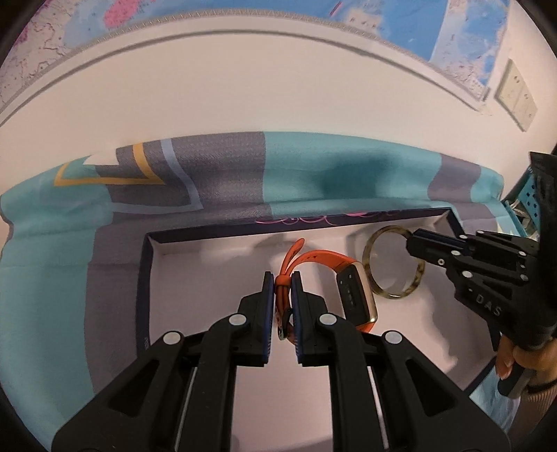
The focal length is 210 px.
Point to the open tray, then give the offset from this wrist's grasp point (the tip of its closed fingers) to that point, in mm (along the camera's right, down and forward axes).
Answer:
(195, 278), offset (-61, 4, 11)

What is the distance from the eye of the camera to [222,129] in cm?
17.6

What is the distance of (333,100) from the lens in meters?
0.17

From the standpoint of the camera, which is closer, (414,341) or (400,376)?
(400,376)

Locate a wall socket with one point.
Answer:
(515, 94)

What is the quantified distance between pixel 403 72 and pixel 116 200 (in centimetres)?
32.4

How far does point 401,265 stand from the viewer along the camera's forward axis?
171 mm

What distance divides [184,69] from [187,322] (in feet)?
0.61

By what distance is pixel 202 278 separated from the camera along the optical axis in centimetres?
14.3

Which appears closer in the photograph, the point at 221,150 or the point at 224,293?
the point at 224,293

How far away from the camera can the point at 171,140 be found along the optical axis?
162 mm

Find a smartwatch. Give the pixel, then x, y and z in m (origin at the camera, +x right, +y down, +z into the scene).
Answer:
(355, 296), at (0.046, 0.044, 0.120)

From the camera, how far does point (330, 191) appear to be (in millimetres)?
231

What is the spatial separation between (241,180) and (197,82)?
0.334 feet

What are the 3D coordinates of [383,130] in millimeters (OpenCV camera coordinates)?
(116, -106, 206)

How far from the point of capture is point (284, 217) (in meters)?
0.15

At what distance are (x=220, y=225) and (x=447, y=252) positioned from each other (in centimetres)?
16.8

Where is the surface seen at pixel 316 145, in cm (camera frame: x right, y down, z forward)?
(3.4, -7.5, 19.3)

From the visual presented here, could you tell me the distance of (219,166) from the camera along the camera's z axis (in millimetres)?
183

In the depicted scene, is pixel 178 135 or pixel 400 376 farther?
pixel 178 135
